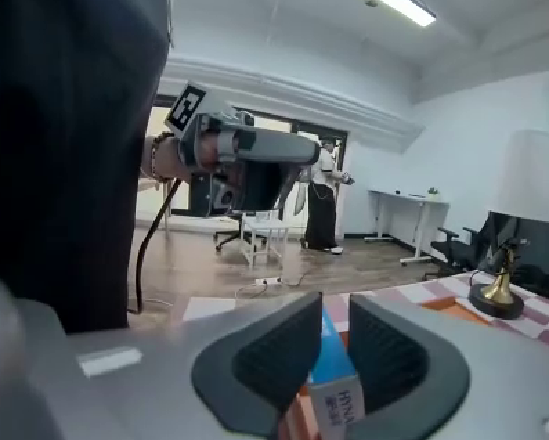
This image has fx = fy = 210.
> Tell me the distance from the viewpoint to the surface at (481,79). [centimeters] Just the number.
138.0
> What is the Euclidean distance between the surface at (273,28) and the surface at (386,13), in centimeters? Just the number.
158.8
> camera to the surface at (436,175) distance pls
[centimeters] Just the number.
225.0
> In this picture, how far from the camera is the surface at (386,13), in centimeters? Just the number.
169.0
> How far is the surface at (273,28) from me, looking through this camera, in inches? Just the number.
89.1
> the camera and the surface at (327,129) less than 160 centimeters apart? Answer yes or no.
no
